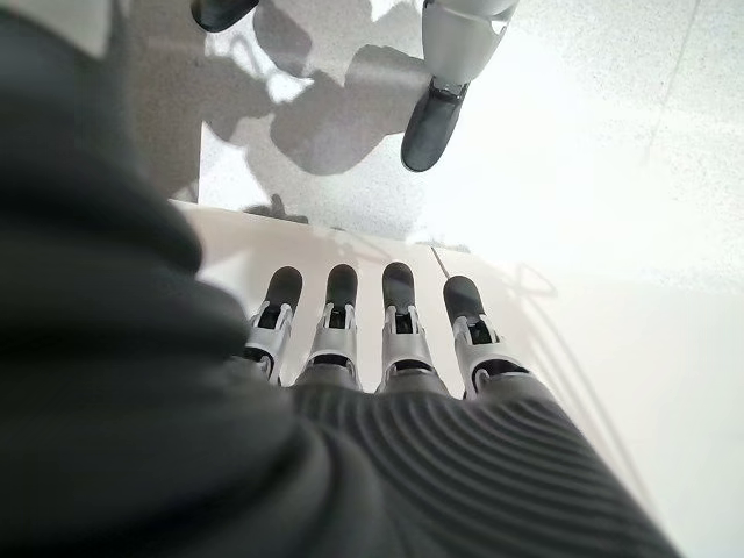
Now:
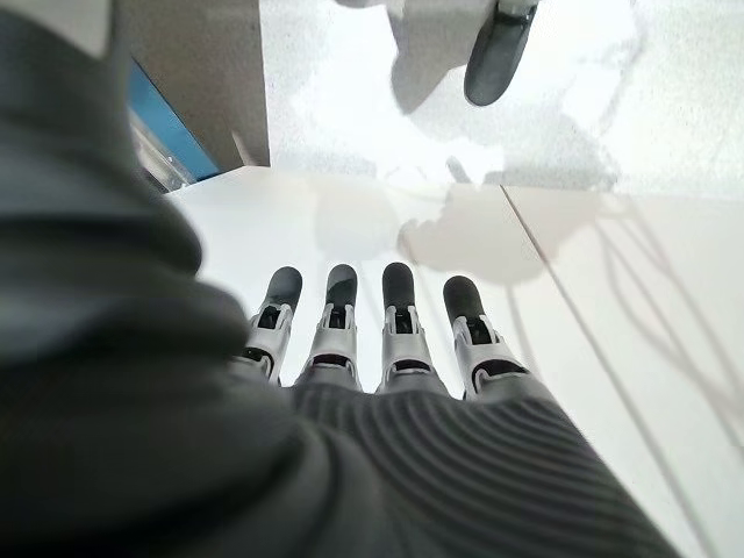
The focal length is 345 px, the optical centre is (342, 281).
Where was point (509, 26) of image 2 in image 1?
[442, 102]
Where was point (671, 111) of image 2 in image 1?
[578, 195]
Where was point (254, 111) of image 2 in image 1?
[187, 144]
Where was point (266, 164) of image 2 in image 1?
[195, 200]
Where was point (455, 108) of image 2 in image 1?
[391, 170]
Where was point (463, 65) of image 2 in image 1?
[400, 132]
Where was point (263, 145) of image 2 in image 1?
[193, 181]
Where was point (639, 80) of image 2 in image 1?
[551, 166]
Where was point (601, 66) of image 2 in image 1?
[520, 150]
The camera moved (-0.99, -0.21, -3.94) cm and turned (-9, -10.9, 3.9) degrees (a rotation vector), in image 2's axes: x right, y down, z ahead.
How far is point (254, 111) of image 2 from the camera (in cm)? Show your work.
Same point in image 1: (187, 144)
Lens distortion: small
Corrected for the turn = (187, 144) rotated by (9, 10.9, -3.9) degrees = (242, 98)
Disparity in y = 98 − 111 = -13 px
Pixels from centre = 98 − 281 = -183 px
Depth = (focal length × move down − pixels from centre × move ahead) / disparity = (345 × (-0.21) − (-183) × (-3.94)) / (-13) = (-72.45 − 721.02) / (-13) = -793.47 / (-13) = 61.0 cm
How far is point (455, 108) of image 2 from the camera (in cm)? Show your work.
Same point in image 1: (391, 170)
Lens distortion: small
Corrected for the turn = (391, 170) rotated by (9, 10.9, -3.9) degrees = (456, 93)
Disparity in y = 93 − 108 = -15 px
Pixels from centre = 93 − 281 = -188 px
Depth = (focal length × move down − pixels from centre × move ahead) / disparity = (345 × (-0.21) − (-188) × (-3.94)) / (-15) = (-72.45 − 740.72) / (-15) = -813.17 / (-15) = 54.2 cm
